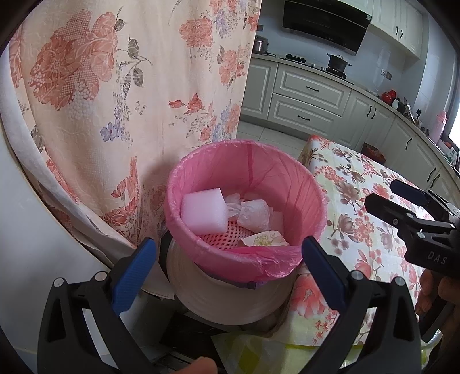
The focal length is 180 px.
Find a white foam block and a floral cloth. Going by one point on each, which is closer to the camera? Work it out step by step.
White foam block: at (203, 212), depth: about 27.3 cm
Floral cloth: at (120, 86), depth: about 15.2 cm
Depths: 15.2 < 27.3
Closer to the camera: floral cloth
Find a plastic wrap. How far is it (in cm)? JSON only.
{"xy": [253, 169], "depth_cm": 36.9}
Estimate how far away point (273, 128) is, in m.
1.793
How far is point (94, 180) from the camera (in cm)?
15.1
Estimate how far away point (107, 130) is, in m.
0.139
